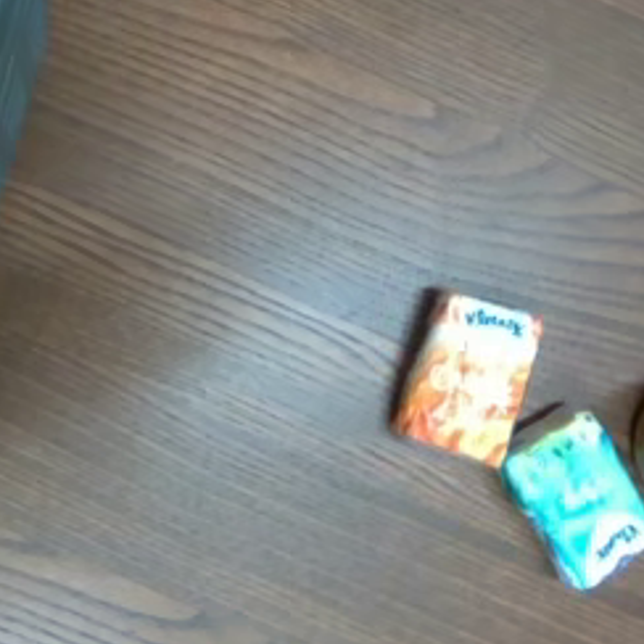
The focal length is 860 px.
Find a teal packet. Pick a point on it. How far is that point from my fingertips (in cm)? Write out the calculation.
Where the fingertips would meet: at (200, 541), depth ≈ 9.5 cm
Teal packet: at (566, 473), depth ≈ 41.3 cm
Ahead = object depth − fingertip depth = 41.3 − 9.5 = 31.8 cm
Right of the fingertips ≈ 17.3 cm
Down from the fingertips ≈ 8.0 cm
Distance = √(ahead² + right² + down²) = √(31.8² + 17.3² + 8.0²) = 37.1 cm
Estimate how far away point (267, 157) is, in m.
0.439
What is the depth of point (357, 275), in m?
0.440
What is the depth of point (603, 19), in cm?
45.4
